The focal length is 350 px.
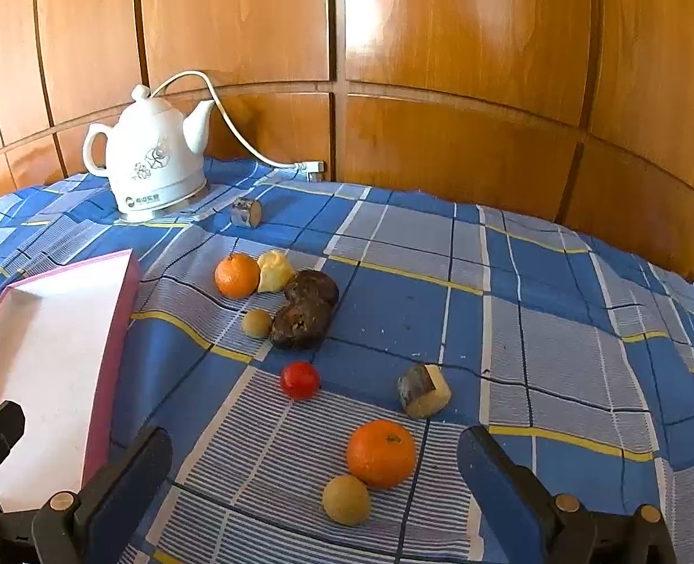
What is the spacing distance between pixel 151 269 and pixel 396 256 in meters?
0.264

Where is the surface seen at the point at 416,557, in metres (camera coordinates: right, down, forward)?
(0.039, 0.134, 0.132)

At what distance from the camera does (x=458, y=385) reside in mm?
245

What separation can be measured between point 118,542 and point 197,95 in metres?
0.659

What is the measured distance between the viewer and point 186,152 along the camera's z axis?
434 mm

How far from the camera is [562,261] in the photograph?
0.405 m

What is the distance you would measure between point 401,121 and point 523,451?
0.465m

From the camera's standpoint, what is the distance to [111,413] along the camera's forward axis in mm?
187

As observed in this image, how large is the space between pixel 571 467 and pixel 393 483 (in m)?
0.136

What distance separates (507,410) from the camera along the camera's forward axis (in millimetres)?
226

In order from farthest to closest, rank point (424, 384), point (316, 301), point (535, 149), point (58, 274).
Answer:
point (535, 149) → point (58, 274) → point (316, 301) → point (424, 384)

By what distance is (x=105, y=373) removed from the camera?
194mm

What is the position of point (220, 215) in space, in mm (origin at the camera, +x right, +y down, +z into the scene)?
(-162, -89, 428)

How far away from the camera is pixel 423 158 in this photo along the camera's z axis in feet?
1.697

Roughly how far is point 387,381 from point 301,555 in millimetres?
137

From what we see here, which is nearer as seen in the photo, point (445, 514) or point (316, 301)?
point (445, 514)

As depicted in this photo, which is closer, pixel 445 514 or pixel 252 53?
pixel 445 514

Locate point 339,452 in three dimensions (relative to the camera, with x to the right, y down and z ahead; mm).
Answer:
(-3, 103, 196)

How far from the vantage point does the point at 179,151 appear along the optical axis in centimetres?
42.3

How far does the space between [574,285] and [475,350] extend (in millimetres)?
202

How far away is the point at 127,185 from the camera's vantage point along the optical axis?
0.408 m

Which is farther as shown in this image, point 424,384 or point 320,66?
point 320,66

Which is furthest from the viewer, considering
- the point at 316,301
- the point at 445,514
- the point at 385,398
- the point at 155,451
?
the point at 316,301
